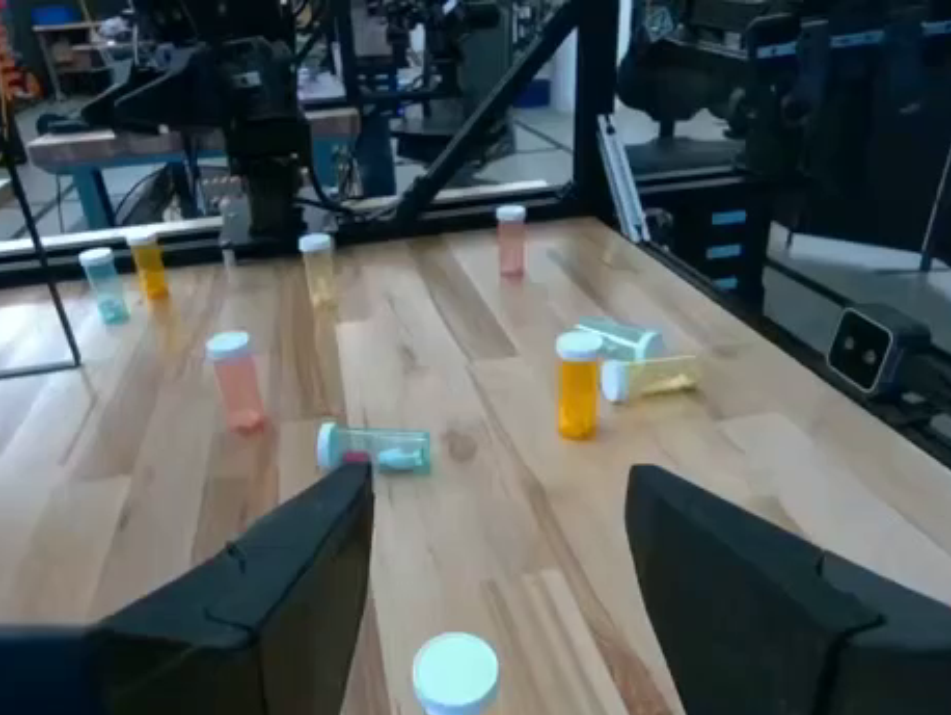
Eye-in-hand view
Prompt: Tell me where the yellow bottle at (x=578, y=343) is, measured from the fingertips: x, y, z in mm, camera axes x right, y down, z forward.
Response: [62, -39, 272]

